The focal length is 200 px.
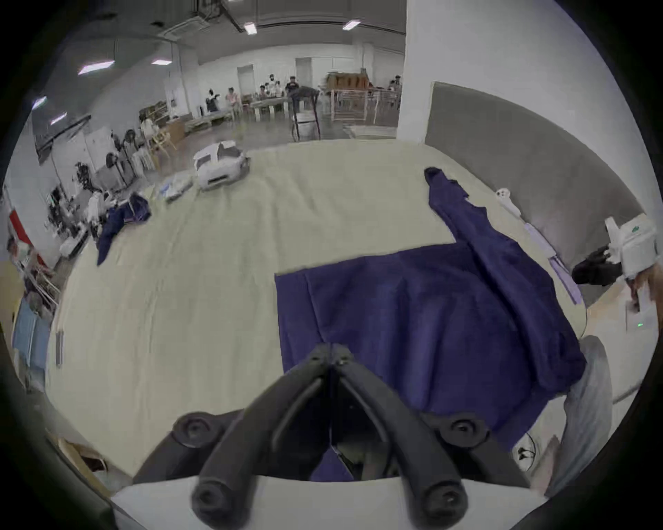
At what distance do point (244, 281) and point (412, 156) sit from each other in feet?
2.600

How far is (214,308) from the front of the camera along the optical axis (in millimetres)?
284

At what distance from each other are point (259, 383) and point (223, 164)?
0.615m

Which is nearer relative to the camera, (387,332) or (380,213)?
(387,332)

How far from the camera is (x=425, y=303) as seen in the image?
0.922ft

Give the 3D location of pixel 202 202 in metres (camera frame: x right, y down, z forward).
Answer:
(-0.387, -0.190, 0.490)

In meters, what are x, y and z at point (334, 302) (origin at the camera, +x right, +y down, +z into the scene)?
(0.004, 0.054, 0.284)

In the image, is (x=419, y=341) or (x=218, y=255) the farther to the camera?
(x=218, y=255)

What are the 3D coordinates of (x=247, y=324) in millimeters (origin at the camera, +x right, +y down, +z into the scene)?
(-127, 88, 270)

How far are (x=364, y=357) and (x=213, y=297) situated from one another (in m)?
0.262

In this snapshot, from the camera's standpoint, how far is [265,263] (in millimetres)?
342

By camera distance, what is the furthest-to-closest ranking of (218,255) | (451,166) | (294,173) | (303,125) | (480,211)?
(303,125) → (451,166) → (294,173) → (480,211) → (218,255)

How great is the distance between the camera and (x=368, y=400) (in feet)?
0.215

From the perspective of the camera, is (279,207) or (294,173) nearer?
(279,207)

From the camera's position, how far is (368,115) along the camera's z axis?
3525 millimetres

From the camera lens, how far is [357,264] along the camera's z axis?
1.082ft

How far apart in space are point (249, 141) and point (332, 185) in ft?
10.182

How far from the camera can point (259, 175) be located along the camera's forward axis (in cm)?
57.5

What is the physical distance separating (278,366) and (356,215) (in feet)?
1.107

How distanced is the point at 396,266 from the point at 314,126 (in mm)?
3002

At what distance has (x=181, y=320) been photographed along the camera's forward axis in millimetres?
266

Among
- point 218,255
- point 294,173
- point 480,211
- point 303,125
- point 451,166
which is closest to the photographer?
point 218,255

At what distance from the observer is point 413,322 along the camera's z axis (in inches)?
10.37
